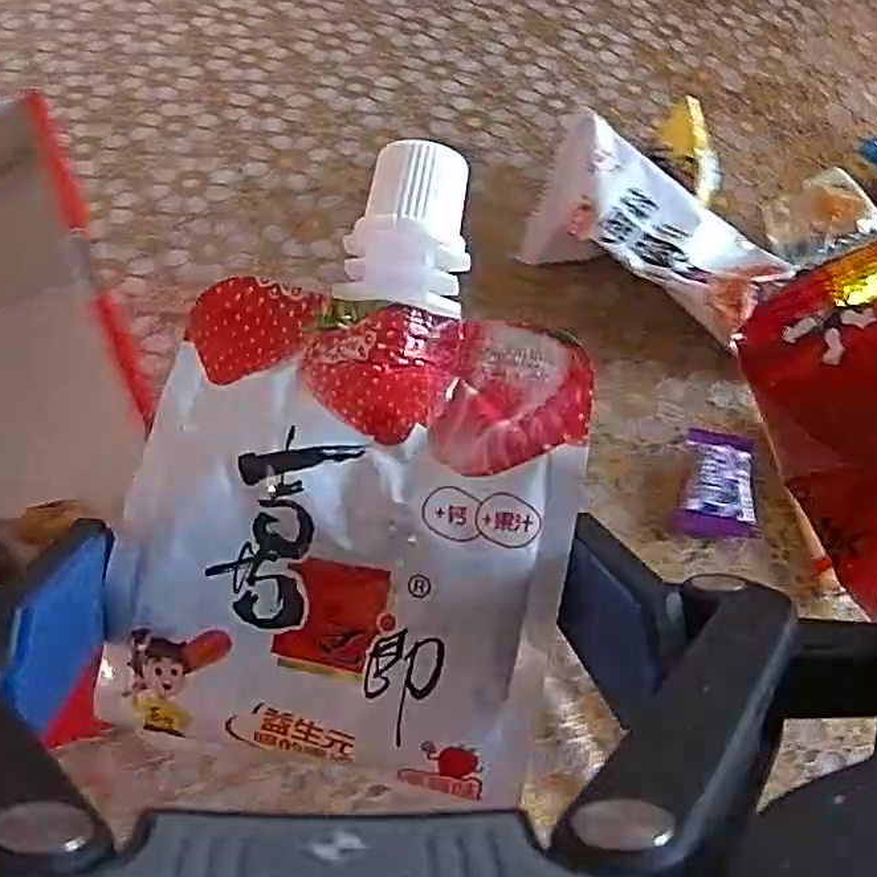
Not the length, the width: how wide is the strawberry pouch in centimeters? Reply in plain English. Just about 6.3cm.
please estimate depth for the box
(in centimeters) Reply in plain English. Around 42.0cm.
Measure the straight-line distance from the box at [27, 264] to the strawberry pouch at [357, 476]. (in centimeters) Reply in plain English. Best guess: 31.8cm.
